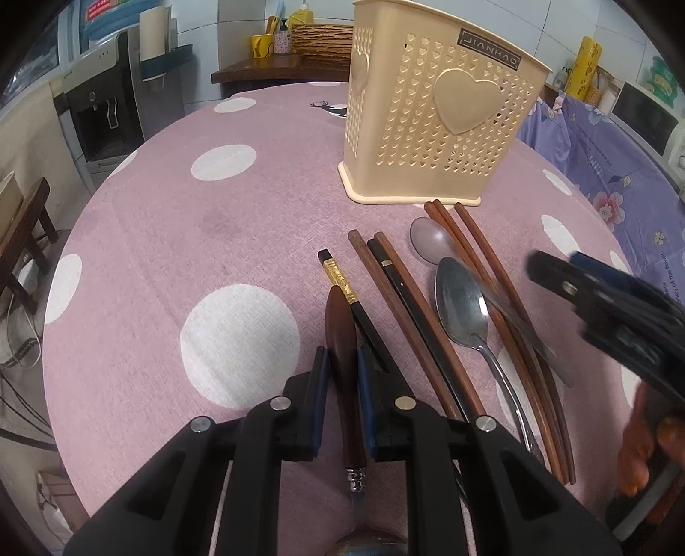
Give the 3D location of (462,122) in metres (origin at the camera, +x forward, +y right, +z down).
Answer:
(0.142, 0.083, -0.115)

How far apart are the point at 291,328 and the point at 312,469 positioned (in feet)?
0.243

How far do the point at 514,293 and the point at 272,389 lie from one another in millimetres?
175

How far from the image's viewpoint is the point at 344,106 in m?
0.334

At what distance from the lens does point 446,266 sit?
0.147 meters

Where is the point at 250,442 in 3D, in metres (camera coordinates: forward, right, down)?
(0.059, -0.025, 0.042)

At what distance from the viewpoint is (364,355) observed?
11.1cm

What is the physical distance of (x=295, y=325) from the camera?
0.453 ft

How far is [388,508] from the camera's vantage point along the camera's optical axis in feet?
0.294

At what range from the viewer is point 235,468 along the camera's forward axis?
4.9cm

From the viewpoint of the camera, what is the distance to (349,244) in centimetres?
17.3

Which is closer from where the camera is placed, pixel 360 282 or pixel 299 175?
pixel 360 282

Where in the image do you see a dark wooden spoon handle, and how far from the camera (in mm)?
[343,337], 126 mm

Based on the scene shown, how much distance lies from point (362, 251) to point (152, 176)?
0.775 feet

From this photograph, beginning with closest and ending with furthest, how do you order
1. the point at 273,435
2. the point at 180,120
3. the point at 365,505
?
the point at 273,435 → the point at 365,505 → the point at 180,120

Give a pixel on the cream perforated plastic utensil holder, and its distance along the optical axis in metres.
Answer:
(437, 115), 0.139 metres

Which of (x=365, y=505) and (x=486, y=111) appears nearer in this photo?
(x=365, y=505)

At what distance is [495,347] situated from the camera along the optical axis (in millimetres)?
143

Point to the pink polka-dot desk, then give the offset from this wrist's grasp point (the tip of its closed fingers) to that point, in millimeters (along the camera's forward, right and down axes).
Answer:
[171,240], offset (31, -126, -69)

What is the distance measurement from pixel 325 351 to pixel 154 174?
26.1cm
